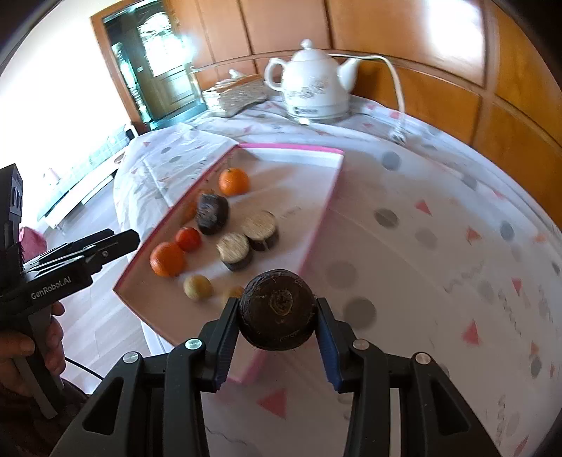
Operator: If a vertical crop line were drawn between the dark brown round fruit near <278, 303> and the red tomato near <188, 238>, which side, left or right, should you keep to retain the dark brown round fruit near <278, 303>?
Robot: right
Operator: Split the photo with one vertical cut so the red tomato near <188, 238> and the dark brown round fruit near <278, 303> land in different parts: is the red tomato near <188, 238> in the right or left part?
Robot: left
Operator: Does the red tomato near <188, 238> miss out on being the more distant of it and the dark brown round fruit near <278, 303> from the lens?
Robot: no
